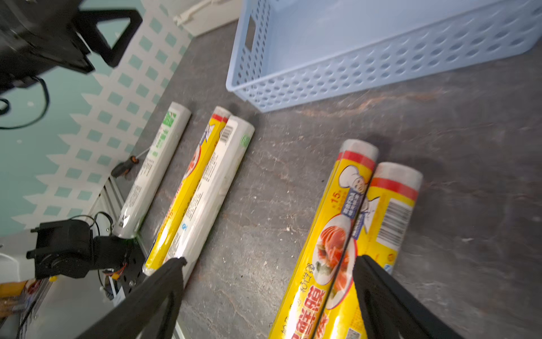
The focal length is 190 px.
**Question:** Suppose the photo fades out column by column, beginning on the right. Is the white roll seen at (140, 198) gone before the middle of the picture?
A: no B: yes
**Answer:** A

**Question:** From which side should air be blown at the white roll seen at (140, 198) to move it toward the photo's middle, right or left?
A: left B: right
**Answer:** A

